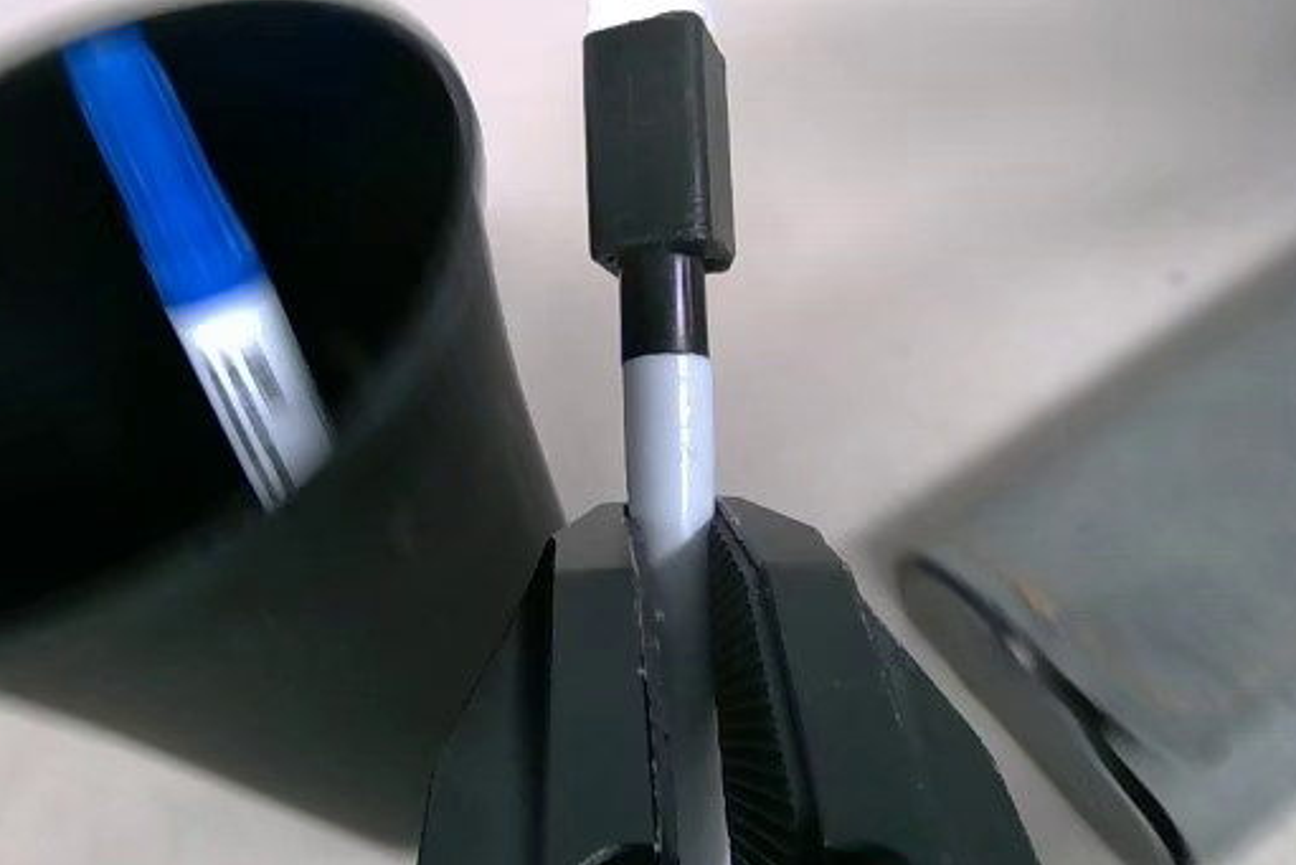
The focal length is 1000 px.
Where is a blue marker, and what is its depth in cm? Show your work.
Position in the image: (209, 275)
Edges: (156, 284), (247, 240)
Apparent size = √((247 - 156)² + (284 - 240)²) = 101 px
Real size ≈ 1.3 cm
Distance from the camera = focal length · real size / apparent size = 1000 · 1.3 / 101 = 12.9 cm
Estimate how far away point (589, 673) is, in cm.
6.7
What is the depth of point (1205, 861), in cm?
13.4
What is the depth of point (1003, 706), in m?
0.165
